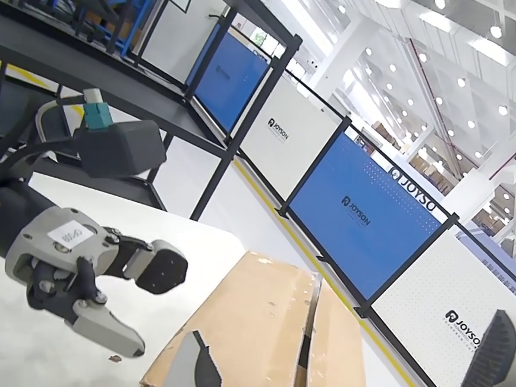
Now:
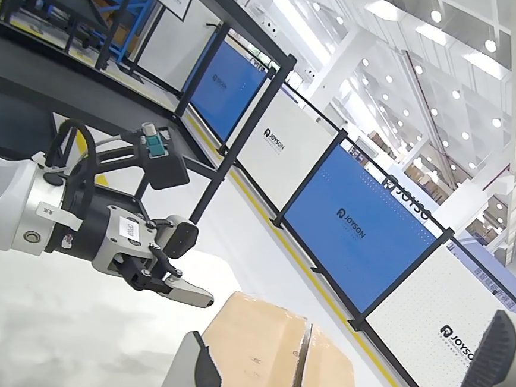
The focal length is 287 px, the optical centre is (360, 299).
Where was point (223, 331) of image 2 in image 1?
[241, 278]
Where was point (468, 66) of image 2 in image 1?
[473, 53]
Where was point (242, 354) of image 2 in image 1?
[258, 299]
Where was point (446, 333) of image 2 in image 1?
[451, 318]
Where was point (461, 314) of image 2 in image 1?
[467, 299]
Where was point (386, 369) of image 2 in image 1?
[392, 355]
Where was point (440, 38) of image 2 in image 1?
[444, 25]
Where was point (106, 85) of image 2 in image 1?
[120, 69]
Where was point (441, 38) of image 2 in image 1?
[445, 25]
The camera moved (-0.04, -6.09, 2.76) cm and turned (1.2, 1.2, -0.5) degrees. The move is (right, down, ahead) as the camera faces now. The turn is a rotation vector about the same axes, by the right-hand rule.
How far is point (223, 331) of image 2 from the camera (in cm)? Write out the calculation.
Match in image 1: (241, 278)
Lens distortion: small
Without the rotation = (241, 278) rotated by (-1.2, -1.2, 0.5) degrees = (234, 283)
Disparity in y = 283 - 331 = -48 px
Pixels from centre = 283 - 299 = -16 px
Depth = (focal length * move down - pixels from centre * move ahead) / disparity = (287 * (-6.09) - (-16) * 2.76) / (-48) = (-1747.83 - (-44.16)) / (-48) = -1703.67 / (-48) = 35.5 cm
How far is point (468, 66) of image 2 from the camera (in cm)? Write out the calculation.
Match in image 1: (473, 53)
Lens distortion: too large to triangulate
Depth: about 501.2 cm
